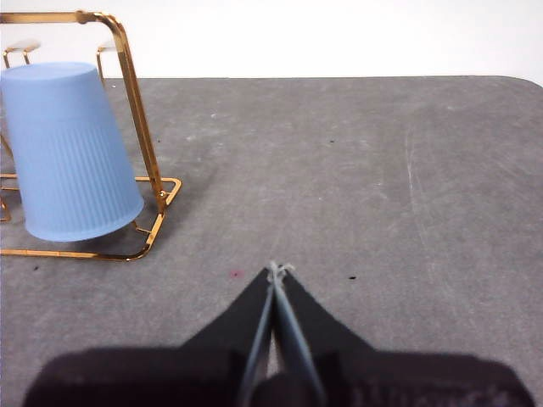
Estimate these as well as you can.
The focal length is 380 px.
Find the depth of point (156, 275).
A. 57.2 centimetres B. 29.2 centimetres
B.
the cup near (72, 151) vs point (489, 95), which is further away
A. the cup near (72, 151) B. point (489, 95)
B.
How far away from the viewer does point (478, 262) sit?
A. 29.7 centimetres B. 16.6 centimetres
A.
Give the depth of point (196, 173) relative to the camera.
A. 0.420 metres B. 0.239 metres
A.
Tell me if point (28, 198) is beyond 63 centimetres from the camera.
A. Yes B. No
B.
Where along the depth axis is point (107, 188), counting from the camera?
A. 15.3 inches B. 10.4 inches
B.
